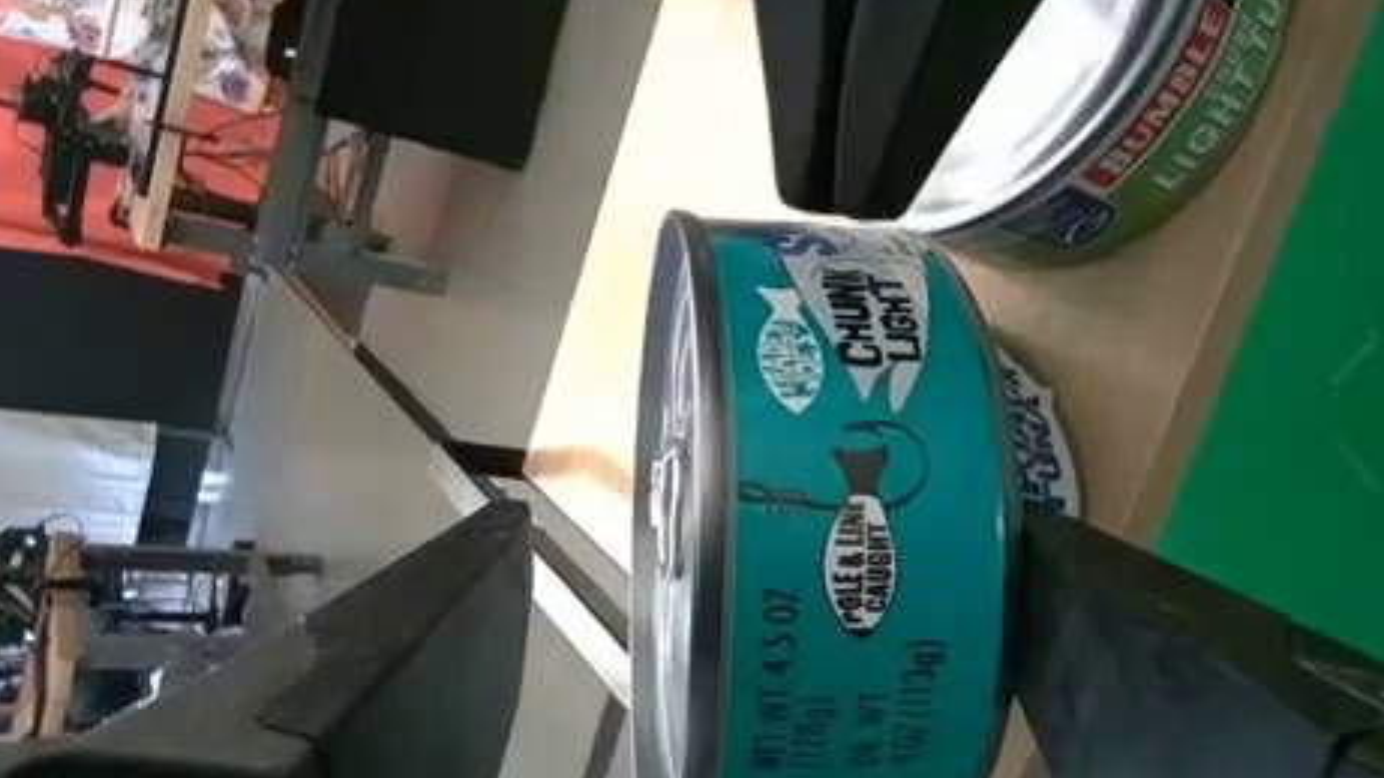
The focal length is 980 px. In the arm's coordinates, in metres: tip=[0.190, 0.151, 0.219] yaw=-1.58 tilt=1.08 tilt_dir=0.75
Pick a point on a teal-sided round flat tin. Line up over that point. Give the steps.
Teal-sided round flat tin: at (833, 569)
Spot straight below the gripper: (764, 538)
Error right in the picture ~ 0.016 m
Error up in the picture ~ -0.006 m
Picture right, in the arm's axes = (cos(yaw), sin(yaw)) = (cos(-1.58), sin(-1.58)) = (-0.009, -1.000)
Picture up, in the arm's axes = (-sin(yaw), cos(yaw)) = (1.000, -0.009)
Move = error right * picture right + error up * picture up = 0.016 * (-0.009, -1.000) + (-0.006) * (1.000, -0.009) = (-0.006, -0.016) m
Target = tip + move = (0.190, 0.151) + (-0.006, -0.016) = (0.184, 0.135) m
Length of the move = sqrt((-0.006)**2 + (-0.016)**2) = 0.017 m
Lined up to begin with (within 0.02 m)? 0.017 < 0.02, so yes
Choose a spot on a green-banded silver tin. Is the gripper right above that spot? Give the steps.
Green-banded silver tin: at (1118, 43)
Spot straight below the gripper: (764, 538)
Error right in the picture ~ 0.029 m
Error up in the picture ~ 0.070 m
Picture right, in the arm's axes = (cos(yaw), sin(yaw)) = (cos(-1.58), sin(-1.58)) = (-0.009, -1.000)
Picture up, in the arm's axes = (-sin(yaw), cos(yaw)) = (1.000, -0.009)
Move = error right * picture right + error up * picture up = 0.029 * (-0.009, -1.000) + 0.070 * (1.000, -0.009) = (0.070, -0.030) m
Target = tip + move = (0.190, 0.151) + (0.070, -0.030) = (0.260, 0.121) m
Length of the move = sqrt(0.070**2 + (-0.030)**2) = 0.076 m
Lined up (within 0.02 m)? 0.076 >= 0.02, so no
